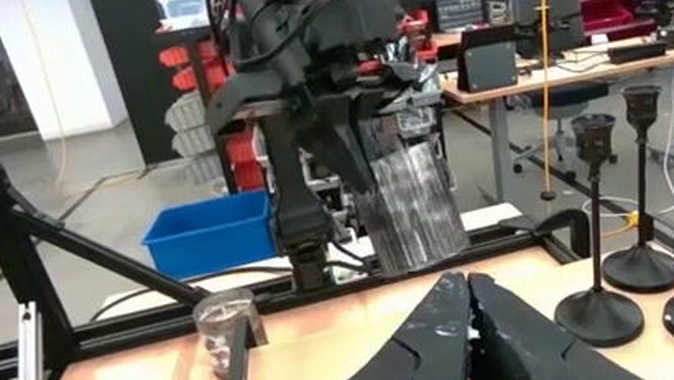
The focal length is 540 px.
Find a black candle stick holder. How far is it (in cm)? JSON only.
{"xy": [643, 270], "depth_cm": 46.6}
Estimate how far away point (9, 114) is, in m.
4.919
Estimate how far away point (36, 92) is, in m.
4.862
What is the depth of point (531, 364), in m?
0.068
